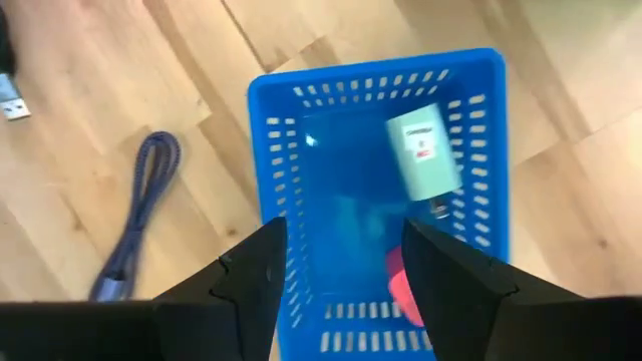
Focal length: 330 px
true width of the whitish plug block: 2.5cm
the whitish plug block actual length: 4.3cm
distance the whitish plug block at pixel (x=423, y=150) to the blue basket at pixel (x=281, y=119): 7.5cm
